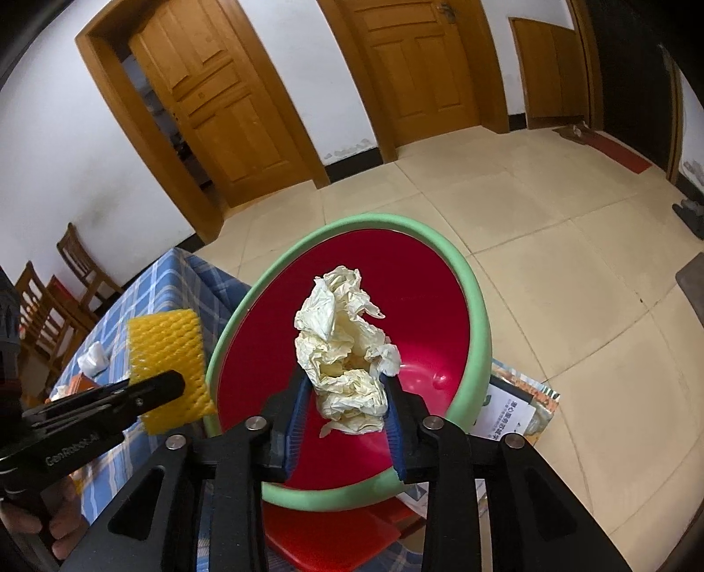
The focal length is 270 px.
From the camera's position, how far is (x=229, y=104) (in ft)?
4.287

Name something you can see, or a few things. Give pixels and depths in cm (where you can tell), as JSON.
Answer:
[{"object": "crumpled cream paper wad", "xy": [343, 348], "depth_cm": 11.3}, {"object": "net", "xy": [167, 339]}, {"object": "red stool", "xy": [326, 537]}, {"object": "booklet", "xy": [515, 409], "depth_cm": 30.0}, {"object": "bin", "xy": [480, 335], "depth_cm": 14.2}]

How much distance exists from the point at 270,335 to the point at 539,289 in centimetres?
78.3

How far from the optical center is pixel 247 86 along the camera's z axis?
1201 millimetres

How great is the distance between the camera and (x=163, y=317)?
0.162 meters

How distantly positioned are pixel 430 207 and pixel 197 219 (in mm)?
1476

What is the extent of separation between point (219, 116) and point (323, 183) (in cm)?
90.1

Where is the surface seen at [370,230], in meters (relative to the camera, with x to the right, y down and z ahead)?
(0.023, -0.065, 0.246)

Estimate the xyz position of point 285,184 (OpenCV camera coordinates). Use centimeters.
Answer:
(-43.0, -82.9, 178.4)

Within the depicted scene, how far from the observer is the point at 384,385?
0.103 metres

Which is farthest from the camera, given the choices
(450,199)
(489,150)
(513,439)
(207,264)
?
(489,150)

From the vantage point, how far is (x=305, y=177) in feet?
5.687

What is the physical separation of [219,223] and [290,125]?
91.5cm

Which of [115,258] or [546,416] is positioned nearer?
[546,416]

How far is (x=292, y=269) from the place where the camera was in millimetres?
288

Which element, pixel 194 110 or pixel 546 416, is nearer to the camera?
pixel 546 416

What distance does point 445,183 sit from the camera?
119.0 centimetres

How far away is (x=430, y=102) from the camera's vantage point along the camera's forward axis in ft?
4.670
